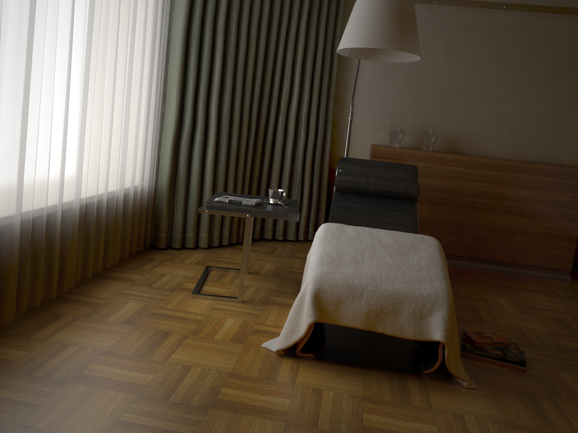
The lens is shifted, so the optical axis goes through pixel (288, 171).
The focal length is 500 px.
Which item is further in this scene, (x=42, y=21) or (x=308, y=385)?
(x=42, y=21)

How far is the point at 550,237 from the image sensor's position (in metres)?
3.95

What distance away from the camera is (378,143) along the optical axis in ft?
14.8

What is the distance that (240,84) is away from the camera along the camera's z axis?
373 cm

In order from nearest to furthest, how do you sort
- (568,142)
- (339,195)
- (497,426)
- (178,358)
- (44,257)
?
(497,426)
(178,358)
(44,257)
(339,195)
(568,142)

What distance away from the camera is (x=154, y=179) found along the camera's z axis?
3434 mm

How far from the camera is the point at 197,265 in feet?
10.9

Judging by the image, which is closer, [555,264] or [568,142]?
[555,264]

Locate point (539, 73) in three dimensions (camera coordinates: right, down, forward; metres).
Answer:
(2.15, -0.85, 4.28)

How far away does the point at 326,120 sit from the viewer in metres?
4.33

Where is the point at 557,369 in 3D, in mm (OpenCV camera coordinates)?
(1247, 919, 2312)

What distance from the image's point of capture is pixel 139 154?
126 inches

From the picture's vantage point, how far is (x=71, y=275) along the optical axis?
8.36 ft

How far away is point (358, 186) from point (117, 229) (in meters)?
1.56

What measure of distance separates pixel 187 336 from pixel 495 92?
3402 mm

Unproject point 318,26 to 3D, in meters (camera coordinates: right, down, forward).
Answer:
(0.25, -1.21, 4.16)

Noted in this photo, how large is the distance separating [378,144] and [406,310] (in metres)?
2.63

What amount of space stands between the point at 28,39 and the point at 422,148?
3084mm

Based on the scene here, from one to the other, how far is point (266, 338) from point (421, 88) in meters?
2.91

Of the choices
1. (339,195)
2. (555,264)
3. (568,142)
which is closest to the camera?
(339,195)

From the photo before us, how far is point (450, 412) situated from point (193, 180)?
234cm

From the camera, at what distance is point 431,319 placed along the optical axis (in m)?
2.02

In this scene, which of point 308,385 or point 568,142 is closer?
point 308,385
